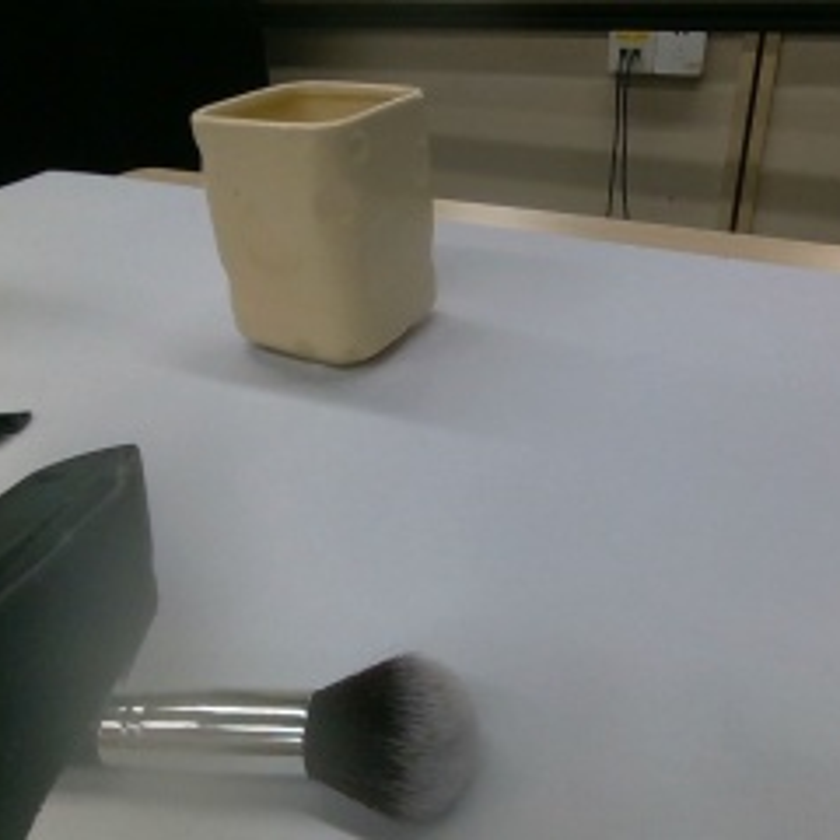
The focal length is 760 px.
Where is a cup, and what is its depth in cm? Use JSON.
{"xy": [316, 218], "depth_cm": 30.5}
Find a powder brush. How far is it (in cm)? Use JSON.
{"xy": [386, 736], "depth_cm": 16.5}
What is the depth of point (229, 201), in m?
0.322
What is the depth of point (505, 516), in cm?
25.9
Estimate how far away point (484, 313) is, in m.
0.391
